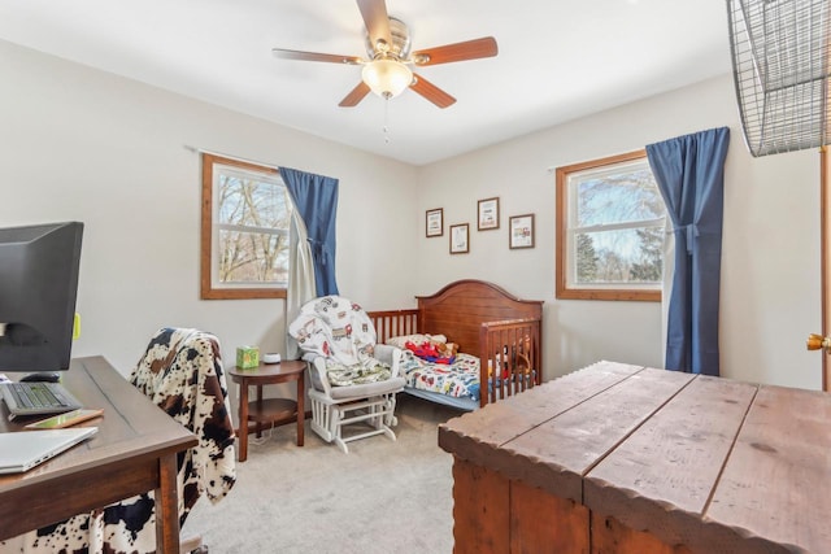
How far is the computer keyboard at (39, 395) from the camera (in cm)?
118.7
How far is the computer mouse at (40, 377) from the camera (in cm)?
148.8
